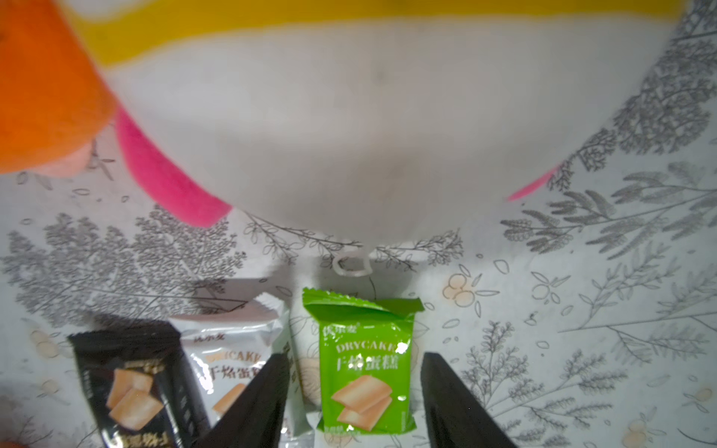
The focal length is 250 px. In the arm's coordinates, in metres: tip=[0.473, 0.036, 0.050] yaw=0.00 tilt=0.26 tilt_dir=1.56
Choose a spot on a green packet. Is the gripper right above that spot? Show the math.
Green packet: at (365, 364)
Where the gripper would land: (356, 338)
Gap right in the image ≈ 0.004 m
Gap up in the image ≈ -0.013 m
Image right, in the arm's axes = (cos(yaw), sin(yaw)) = (cos(0.00), sin(0.00)) = (1.000, 0.000)
Image up, in the arm's axes = (-sin(yaw), cos(yaw)) = (0.000, 1.000)
Move = gap right × image right + gap up × image up = 0.004 × (1.000, 0.000) + (-0.013) × (0.000, 1.000) = (0.004, -0.013) m
New position = tip + move = (0.473, 0.036) + (0.004, -0.013) = (0.477, 0.023) m
Distance to move = √(0.004² + (-0.013)²) = 0.014 m
Lined up (within 0.02 m)? 0.014 < 0.02, so yes
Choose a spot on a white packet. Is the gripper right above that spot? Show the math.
White packet: at (233, 349)
Where the gripper would land: (356, 338)
Gap right in the image ≈ -0.056 m
Gap up in the image ≈ -0.006 m
Image right, in the arm's axes = (cos(yaw), sin(yaw)) = (cos(0.00), sin(0.00)) = (1.000, 0.000)
Image up, in the arm's axes = (-sin(yaw), cos(yaw)) = (0.000, 1.000)
Move = gap right × image right + gap up × image up = -0.056 × (1.000, 0.000) + (-0.006) × (0.000, 1.000) = (-0.056, -0.006) m
New position = tip + move = (0.473, 0.036) + (-0.056, -0.006) = (0.417, 0.030) m
Distance to move = √((-0.056)² + (-0.006)²) = 0.056 m
Lined up (within 0.02 m)? 0.056 ≥ 0.02, so no
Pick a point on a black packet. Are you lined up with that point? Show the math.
Black packet: at (128, 388)
Where the gripper would land: (356, 338)
Gap right in the image ≈ -0.111 m
Gap up in the image ≈ -0.029 m
Image right, in the arm's axes = (cos(yaw), sin(yaw)) = (cos(0.00), sin(0.00)) = (1.000, 0.000)
Image up, in the arm's axes = (-sin(yaw), cos(yaw)) = (0.000, 1.000)
Move = gap right × image right + gap up × image up = -0.111 × (1.000, 0.000) + (-0.029) × (0.000, 1.000) = (-0.111, -0.029) m
New position = tip + move = (0.473, 0.036) + (-0.111, -0.029) = (0.362, 0.007) m
Distance to move = √((-0.111)² + (-0.029)²) = 0.115 m
Lined up (within 0.02 m)? 0.115 ≥ 0.02, so no
